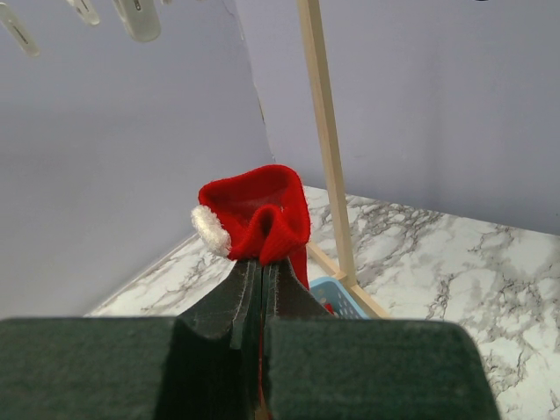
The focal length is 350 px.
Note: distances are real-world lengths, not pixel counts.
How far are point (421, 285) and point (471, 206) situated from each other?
0.240m

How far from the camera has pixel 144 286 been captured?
656mm

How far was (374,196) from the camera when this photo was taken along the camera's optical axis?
0.792m

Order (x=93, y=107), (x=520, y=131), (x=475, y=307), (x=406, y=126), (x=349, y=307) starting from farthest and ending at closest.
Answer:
(x=406, y=126)
(x=93, y=107)
(x=520, y=131)
(x=475, y=307)
(x=349, y=307)

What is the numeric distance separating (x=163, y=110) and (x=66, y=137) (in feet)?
0.604

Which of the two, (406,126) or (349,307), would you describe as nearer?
(349,307)

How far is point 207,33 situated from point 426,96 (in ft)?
1.476

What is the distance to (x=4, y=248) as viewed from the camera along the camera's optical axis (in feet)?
1.702

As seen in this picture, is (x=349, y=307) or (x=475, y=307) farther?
(x=475, y=307)

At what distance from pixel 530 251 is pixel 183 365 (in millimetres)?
627

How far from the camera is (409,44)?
0.572 m

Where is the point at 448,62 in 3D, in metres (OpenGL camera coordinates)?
(0.271, 0.237, -0.549)

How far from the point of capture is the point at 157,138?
67.2 centimetres

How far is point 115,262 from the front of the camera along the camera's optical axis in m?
0.657

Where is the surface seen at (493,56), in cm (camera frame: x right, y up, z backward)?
(31.8, 22.8, -50.7)

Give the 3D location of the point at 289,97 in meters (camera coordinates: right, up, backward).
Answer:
(0.022, 0.258, -0.791)

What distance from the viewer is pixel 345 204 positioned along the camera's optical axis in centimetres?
45.3

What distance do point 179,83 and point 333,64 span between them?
306 mm

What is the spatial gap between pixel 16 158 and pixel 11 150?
0.040 ft

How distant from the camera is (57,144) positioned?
21.41 inches

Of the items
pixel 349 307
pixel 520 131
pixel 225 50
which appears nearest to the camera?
pixel 349 307

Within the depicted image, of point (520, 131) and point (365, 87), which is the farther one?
point (365, 87)

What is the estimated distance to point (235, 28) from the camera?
759 mm
